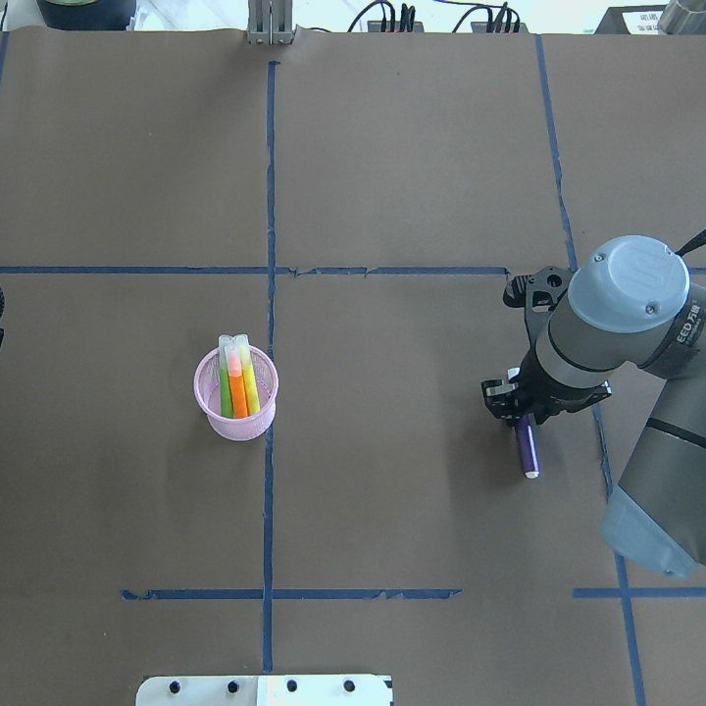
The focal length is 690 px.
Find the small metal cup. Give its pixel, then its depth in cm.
(680, 17), 107.4 cm
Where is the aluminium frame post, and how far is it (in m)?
(268, 22), 0.994 m
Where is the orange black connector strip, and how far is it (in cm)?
(394, 25), 112.2 cm
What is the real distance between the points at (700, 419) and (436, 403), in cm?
34.2
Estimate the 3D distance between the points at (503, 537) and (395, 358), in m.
0.244
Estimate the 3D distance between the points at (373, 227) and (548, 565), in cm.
47.0
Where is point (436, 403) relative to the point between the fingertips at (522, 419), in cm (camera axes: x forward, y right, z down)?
1.4, -10.0, -1.8
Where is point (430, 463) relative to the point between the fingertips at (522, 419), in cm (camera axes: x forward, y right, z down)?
-1.4, -11.3, 5.1
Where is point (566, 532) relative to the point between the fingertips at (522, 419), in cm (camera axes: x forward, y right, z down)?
-3.7, 3.8, 12.7
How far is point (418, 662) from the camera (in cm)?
73.5
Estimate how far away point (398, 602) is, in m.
0.756
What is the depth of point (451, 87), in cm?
100.7
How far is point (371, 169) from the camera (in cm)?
95.4
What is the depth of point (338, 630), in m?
0.742
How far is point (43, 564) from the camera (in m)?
0.765
